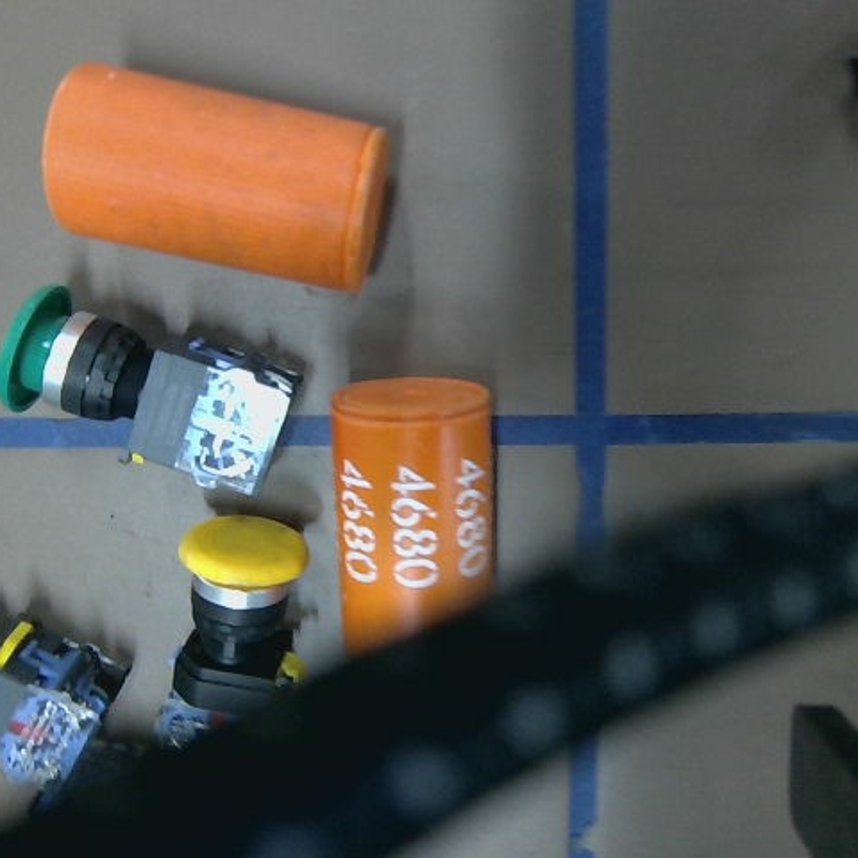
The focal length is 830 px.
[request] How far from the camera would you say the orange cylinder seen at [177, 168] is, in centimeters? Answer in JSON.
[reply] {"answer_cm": 20.3}
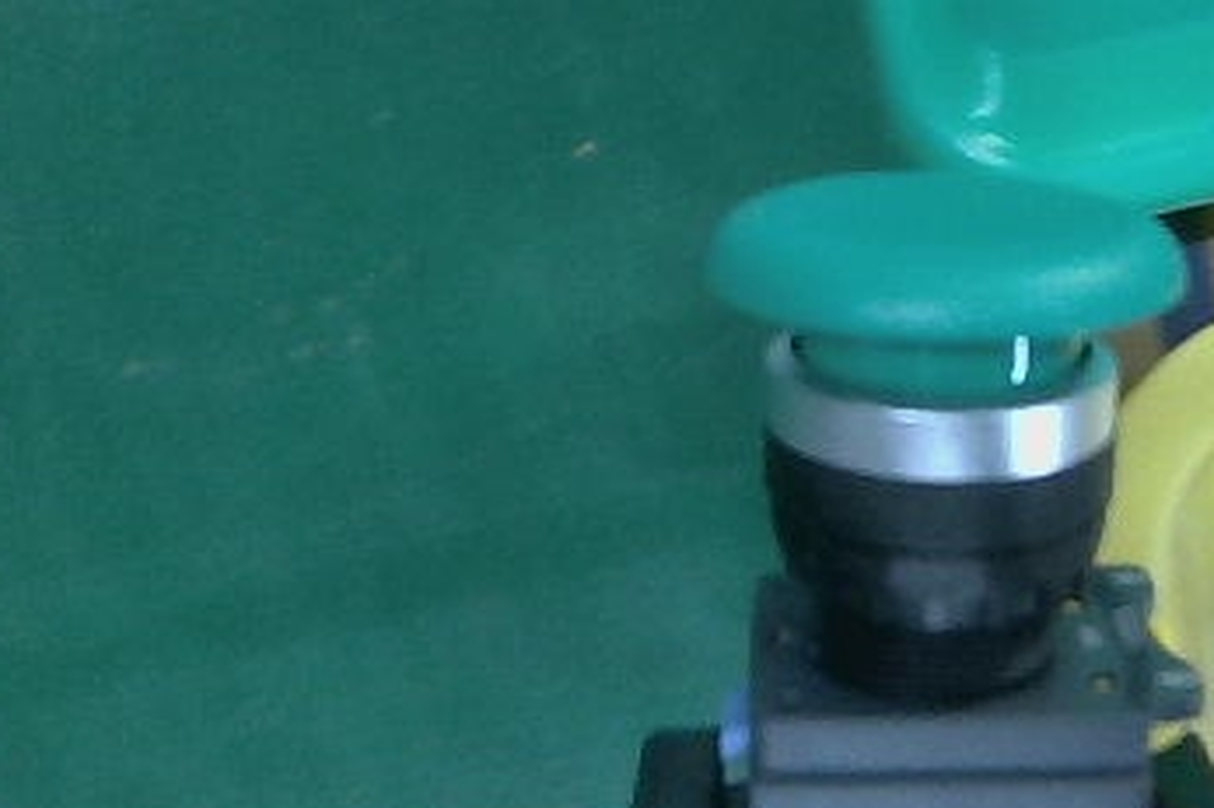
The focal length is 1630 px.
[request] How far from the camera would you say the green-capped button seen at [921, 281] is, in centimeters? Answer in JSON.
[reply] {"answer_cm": 12.8}
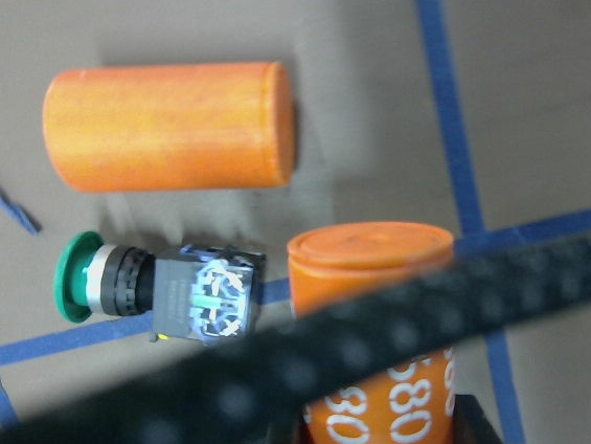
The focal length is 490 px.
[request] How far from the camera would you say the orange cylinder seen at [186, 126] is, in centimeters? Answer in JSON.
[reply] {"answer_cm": 16.2}
